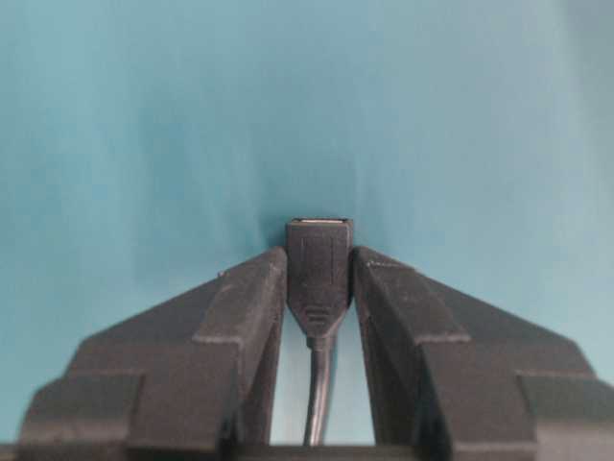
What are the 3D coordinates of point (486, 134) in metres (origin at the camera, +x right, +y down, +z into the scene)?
(0.048, -0.023, 0.152)

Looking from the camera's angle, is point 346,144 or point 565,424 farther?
point 346,144

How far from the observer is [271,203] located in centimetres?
16.0

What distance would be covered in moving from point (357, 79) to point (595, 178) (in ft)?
0.210

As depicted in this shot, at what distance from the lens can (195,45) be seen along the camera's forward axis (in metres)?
0.157

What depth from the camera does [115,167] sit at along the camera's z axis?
0.540ft

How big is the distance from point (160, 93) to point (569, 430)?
129mm

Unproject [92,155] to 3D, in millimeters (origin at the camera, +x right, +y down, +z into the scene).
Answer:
(-55, -20, 165)

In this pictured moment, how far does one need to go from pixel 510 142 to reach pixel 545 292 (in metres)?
0.039

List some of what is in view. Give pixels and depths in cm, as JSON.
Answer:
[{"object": "dark rounded socket connector", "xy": [318, 251], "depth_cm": 15.7}]

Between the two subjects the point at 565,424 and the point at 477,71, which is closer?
the point at 565,424

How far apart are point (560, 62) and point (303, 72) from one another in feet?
0.205

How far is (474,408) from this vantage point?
0.069 metres

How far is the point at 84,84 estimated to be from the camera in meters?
0.162

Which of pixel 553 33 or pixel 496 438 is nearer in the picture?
pixel 496 438

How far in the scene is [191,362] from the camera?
0.076 metres

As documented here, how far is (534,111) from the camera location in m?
0.150

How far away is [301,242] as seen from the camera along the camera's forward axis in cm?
15.8
